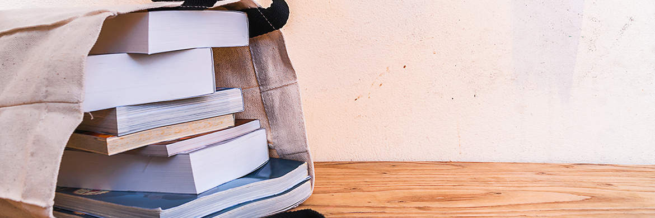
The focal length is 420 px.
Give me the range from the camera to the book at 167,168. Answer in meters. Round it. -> 0.44
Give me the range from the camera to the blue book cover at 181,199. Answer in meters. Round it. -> 0.42
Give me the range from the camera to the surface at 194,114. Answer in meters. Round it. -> 0.48
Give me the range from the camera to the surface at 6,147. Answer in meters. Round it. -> 0.38
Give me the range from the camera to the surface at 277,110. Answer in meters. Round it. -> 0.58
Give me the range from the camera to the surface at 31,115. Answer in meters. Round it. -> 0.37
